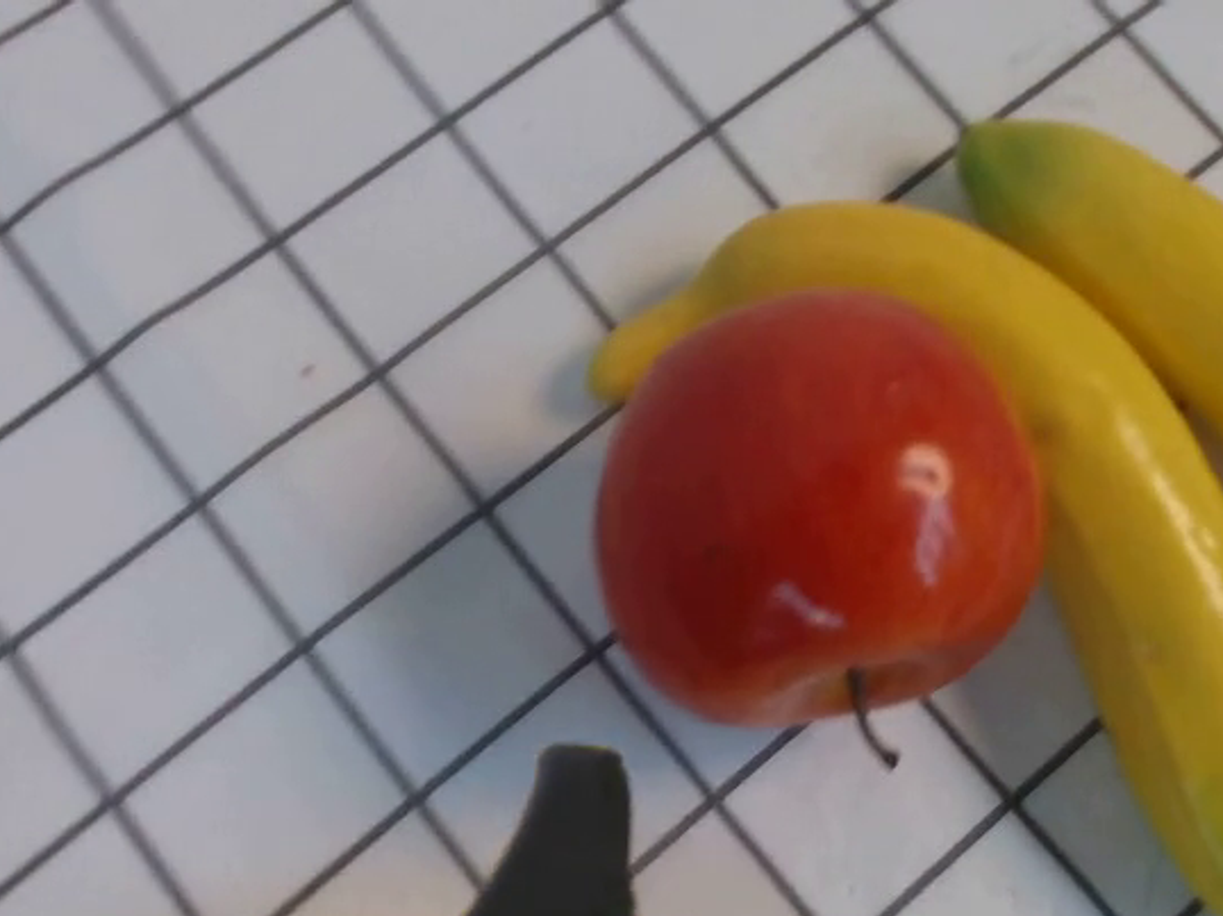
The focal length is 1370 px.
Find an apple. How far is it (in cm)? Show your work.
Pixel: (819, 505)
Edge pixels: (596, 550), (1032, 459)
Size in pixels = √((1032 − 596)² + (550 − 459)²) = 445 px
Actual size ≈ 7.6 cm
Depth = focal length × actual size / size in pixels = 1370 × 7.6 / 445 = 23.4 cm
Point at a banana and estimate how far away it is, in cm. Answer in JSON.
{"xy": [1153, 569], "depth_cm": 25.7}
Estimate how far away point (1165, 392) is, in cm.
26.8
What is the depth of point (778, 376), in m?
0.226
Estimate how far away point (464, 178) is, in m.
0.321
